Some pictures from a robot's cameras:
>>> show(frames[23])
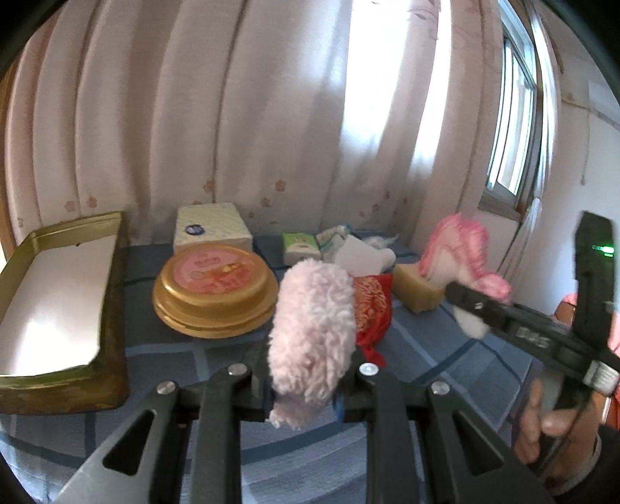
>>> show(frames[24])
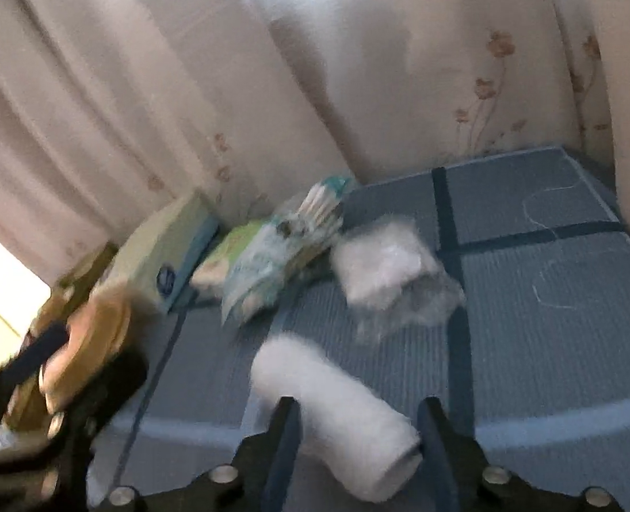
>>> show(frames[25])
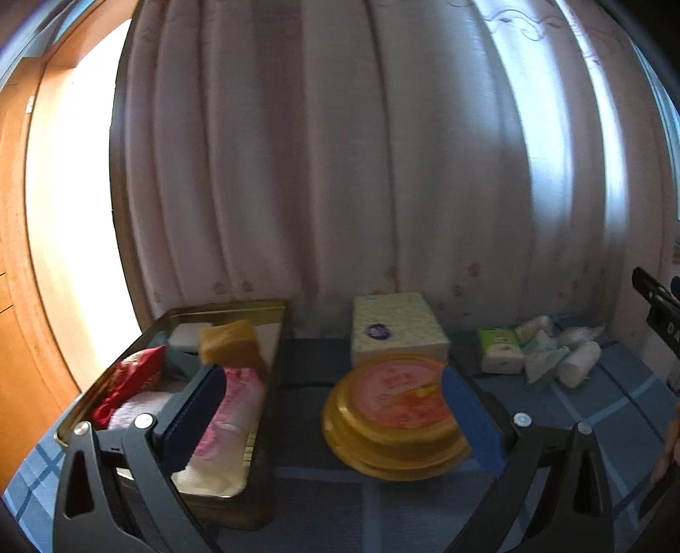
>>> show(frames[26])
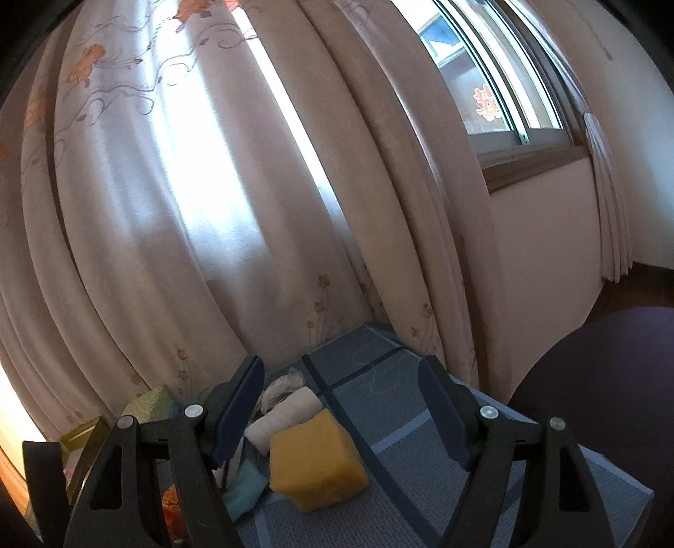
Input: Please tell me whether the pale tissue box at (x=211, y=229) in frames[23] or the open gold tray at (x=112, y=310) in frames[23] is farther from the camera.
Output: The pale tissue box.
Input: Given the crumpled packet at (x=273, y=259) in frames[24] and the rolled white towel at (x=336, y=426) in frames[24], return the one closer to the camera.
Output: The rolled white towel.
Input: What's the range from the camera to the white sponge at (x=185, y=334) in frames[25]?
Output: 294mm.
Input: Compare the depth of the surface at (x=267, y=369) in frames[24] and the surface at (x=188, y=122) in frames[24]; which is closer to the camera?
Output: The surface at (x=267, y=369) in frames[24].
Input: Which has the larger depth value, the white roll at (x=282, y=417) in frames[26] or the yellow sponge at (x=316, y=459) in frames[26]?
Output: The white roll.
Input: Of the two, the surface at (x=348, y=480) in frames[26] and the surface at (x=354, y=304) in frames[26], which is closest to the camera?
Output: The surface at (x=348, y=480) in frames[26].
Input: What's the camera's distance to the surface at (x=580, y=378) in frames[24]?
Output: 96mm.
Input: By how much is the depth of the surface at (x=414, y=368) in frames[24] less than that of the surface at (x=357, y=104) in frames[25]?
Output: 93mm.
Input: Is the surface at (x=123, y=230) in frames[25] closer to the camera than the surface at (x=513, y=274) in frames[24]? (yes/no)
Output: No.
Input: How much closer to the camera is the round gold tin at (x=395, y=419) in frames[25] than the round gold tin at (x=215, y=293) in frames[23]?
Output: 26mm.
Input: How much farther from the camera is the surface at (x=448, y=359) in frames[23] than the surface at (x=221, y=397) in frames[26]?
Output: 133mm.
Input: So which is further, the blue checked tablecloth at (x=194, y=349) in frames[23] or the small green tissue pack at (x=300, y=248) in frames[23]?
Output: The small green tissue pack.
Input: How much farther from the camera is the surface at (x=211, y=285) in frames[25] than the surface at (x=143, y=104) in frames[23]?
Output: 139mm.
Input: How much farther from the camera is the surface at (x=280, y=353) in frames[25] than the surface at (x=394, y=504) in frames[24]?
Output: 160mm.
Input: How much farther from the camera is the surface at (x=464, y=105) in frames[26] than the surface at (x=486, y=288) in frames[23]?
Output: 443mm.
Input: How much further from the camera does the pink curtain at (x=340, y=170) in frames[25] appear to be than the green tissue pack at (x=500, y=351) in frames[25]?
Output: 36mm.
